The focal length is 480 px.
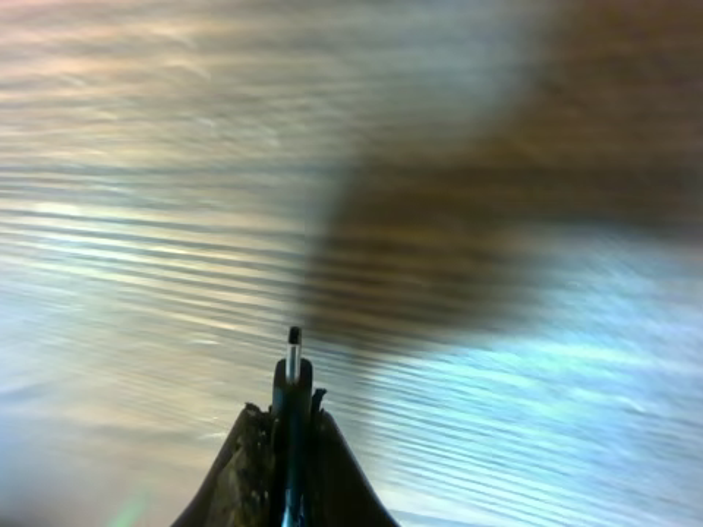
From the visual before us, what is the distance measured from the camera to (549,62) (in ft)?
0.213

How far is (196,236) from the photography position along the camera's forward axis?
10.1 cm

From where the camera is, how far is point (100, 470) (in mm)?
190

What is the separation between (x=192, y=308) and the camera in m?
0.114

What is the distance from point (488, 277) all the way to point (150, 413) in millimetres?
119

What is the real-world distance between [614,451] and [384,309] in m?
0.052

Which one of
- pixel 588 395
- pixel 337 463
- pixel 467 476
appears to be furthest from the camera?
pixel 467 476

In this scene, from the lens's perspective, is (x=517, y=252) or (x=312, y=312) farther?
(x=312, y=312)

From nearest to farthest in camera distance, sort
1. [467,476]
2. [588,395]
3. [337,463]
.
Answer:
[337,463]
[588,395]
[467,476]

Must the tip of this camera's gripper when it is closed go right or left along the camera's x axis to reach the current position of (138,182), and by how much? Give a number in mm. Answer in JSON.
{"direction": "left", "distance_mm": 35}

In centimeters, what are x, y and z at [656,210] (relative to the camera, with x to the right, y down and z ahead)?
(4.2, -0.8, 7.1)

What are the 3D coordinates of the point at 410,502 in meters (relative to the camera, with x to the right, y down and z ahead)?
(0.015, 0.063, 0.127)

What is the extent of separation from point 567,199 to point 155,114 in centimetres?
7.3

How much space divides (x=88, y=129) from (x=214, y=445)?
0.100 metres

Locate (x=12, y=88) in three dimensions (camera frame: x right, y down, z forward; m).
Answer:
(-0.073, -0.038, 0.095)

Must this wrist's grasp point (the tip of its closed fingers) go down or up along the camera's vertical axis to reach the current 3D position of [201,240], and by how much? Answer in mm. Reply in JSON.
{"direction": "up", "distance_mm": 39}

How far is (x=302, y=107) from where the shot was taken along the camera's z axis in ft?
0.257

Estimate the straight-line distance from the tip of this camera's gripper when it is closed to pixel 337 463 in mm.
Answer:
27

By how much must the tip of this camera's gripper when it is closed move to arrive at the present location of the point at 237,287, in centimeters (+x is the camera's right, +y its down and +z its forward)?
(-1.5, -2.9, 1.1)

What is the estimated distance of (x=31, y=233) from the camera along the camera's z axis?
119mm

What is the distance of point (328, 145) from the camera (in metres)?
0.081

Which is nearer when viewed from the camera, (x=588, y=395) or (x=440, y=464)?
(x=588, y=395)

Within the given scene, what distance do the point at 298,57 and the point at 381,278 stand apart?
0.137ft

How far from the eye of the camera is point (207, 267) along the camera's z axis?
10.5 cm

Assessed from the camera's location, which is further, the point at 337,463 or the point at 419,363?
the point at 419,363

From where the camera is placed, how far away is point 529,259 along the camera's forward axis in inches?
3.18
